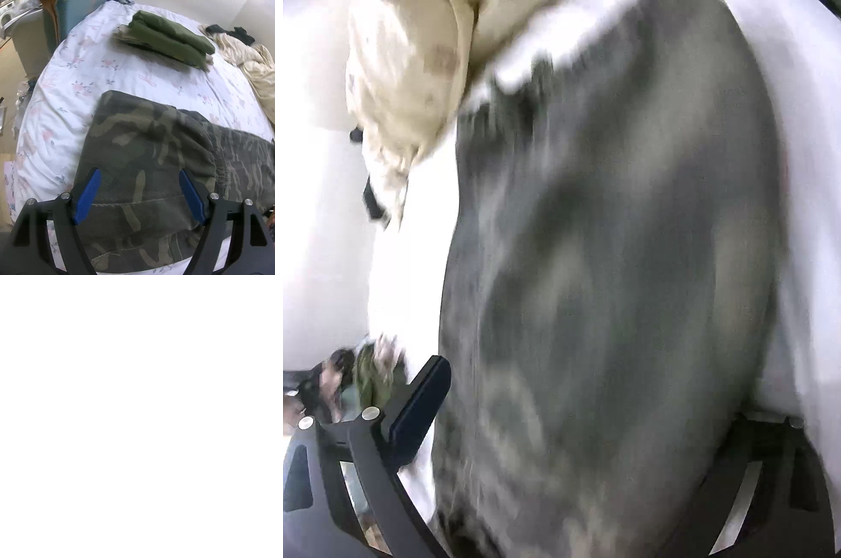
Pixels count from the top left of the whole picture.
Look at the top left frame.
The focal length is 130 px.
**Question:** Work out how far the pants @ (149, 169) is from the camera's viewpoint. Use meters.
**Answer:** Roughly 0.160 meters from the viewpoint.

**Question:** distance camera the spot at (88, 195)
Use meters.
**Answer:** Estimated at 0.082 meters.

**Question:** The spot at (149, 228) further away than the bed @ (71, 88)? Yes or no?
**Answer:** No.

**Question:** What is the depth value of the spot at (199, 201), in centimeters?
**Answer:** 6.7 centimeters.

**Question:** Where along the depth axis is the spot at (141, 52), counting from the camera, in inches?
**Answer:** Looks like 13.4 inches.

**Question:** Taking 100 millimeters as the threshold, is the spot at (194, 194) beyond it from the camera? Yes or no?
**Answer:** No.

